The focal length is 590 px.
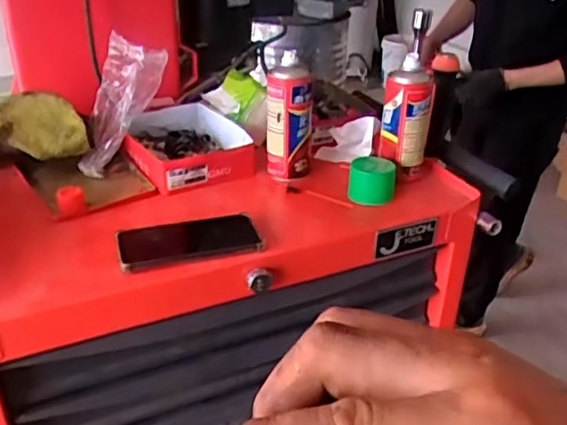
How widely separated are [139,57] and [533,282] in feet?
6.603

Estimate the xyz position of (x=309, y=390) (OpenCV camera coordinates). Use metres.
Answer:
(0.009, 0.060, 0.198)

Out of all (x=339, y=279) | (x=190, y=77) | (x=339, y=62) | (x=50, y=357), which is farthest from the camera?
(x=339, y=62)

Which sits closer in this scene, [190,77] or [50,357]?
[50,357]

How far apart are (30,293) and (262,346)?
0.307m

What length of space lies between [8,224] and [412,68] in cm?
56.6

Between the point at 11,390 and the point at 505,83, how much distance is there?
1.393 meters

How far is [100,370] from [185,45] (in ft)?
2.094

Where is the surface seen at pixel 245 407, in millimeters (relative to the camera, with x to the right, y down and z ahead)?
(-53, 275, 829)

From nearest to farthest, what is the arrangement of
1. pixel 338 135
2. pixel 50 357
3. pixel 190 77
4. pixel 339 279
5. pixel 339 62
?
pixel 50 357
pixel 339 279
pixel 338 135
pixel 190 77
pixel 339 62

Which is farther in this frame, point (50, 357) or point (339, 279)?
point (339, 279)

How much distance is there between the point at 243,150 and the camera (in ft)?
2.801

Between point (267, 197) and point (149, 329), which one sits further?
point (267, 197)

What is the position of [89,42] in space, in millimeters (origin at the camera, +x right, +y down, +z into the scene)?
(-319, -280, 970)

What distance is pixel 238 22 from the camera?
3.619 feet

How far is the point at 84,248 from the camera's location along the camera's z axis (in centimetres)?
71.1

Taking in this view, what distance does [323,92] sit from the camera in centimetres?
107.4

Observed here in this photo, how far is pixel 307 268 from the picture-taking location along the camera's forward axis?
736mm

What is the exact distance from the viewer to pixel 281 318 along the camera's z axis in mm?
775

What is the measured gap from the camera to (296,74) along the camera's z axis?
0.795m

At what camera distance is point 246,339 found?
0.775 metres

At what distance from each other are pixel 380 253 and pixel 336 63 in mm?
2142

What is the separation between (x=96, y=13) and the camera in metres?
1.061
